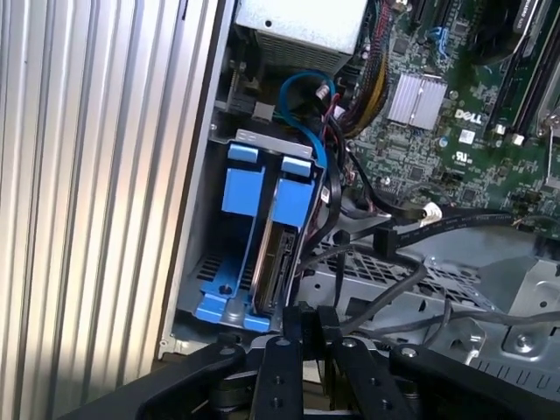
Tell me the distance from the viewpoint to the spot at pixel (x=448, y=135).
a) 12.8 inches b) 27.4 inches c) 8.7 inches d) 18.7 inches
a
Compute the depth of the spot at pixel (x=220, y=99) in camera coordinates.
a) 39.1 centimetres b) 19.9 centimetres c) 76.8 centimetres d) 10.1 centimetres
b
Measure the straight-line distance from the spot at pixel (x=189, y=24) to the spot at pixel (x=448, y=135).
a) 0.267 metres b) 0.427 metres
a
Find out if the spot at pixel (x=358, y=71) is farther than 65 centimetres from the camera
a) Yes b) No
b
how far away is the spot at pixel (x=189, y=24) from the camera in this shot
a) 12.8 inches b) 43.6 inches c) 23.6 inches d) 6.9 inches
a
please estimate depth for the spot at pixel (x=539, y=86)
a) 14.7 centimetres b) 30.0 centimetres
b
